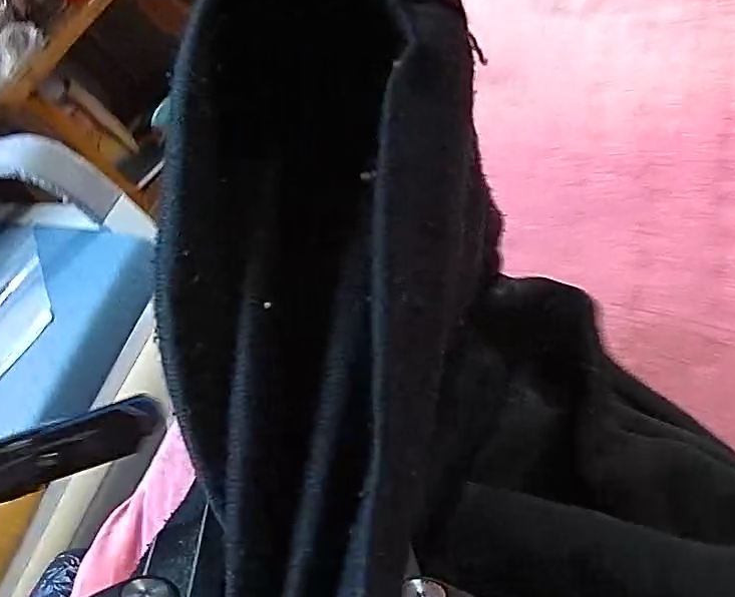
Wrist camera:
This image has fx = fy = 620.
**Tell me the distance between the camera and the spot at pixel (201,180). Report lengths in cm. Digits only.**
8.2

**Tell me the distance between the camera and the spot at pixel (285,264). Report lengths in cm. Digits only.**
8.4

**Tell me the distance between the camera and the spot at pixel (636,32). Report lengths in cm. Digits only.**
40.6

**Tell me the distance between the camera and the spot at pixel (643,366). Report lengths in cm. Digits only.**
28.3

